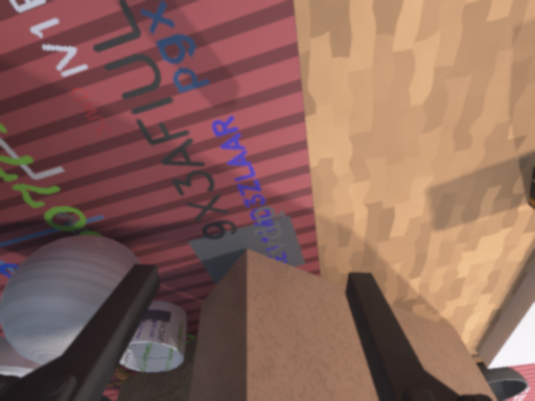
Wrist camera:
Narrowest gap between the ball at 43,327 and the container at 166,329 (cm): 2.2
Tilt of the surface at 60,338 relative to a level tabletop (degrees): 24
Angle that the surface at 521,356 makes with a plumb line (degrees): 90
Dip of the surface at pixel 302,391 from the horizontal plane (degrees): 90
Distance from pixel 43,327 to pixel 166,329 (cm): 9.1
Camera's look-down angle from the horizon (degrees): 52
